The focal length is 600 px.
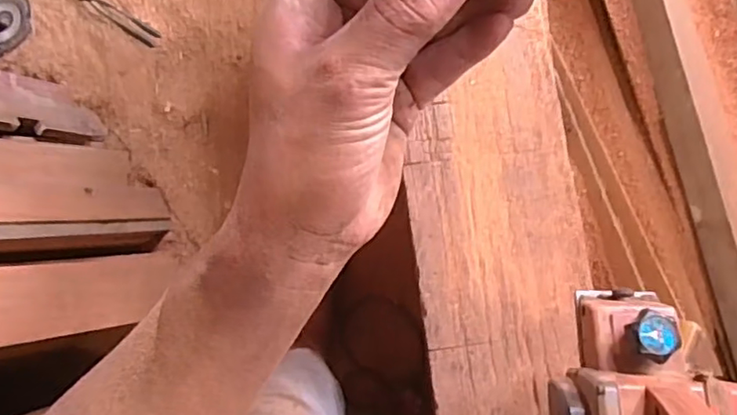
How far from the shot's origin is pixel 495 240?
70.4cm

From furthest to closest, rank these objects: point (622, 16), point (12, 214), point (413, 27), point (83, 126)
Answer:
point (83, 126) > point (12, 214) > point (622, 16) > point (413, 27)

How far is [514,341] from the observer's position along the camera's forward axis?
690 millimetres

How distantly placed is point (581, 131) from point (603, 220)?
0.432 ft

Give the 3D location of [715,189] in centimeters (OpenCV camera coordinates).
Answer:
(44.4, -2.3, 77.2)

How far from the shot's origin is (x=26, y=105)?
1239 mm

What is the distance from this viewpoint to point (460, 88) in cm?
72.5

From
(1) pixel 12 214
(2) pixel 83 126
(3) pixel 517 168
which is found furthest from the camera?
(2) pixel 83 126

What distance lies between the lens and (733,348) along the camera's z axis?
78.4cm

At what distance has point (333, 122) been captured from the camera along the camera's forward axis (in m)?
0.210

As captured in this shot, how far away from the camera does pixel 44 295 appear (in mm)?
1007

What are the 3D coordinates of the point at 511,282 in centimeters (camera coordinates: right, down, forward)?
(16.6, 8.6, 69.7)

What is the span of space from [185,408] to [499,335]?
0.477 meters

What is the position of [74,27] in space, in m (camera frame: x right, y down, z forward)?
(-0.731, -0.448, 1.471)

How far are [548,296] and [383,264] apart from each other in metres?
0.647

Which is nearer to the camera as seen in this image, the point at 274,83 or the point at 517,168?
the point at 274,83

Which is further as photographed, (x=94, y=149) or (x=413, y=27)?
(x=94, y=149)

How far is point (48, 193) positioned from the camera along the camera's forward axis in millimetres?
1088

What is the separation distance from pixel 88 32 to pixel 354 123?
1484 millimetres

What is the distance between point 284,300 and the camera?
25.4cm

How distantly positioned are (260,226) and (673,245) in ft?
2.434

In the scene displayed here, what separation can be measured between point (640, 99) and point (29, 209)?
1.015 meters

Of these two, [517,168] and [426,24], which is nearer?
[426,24]
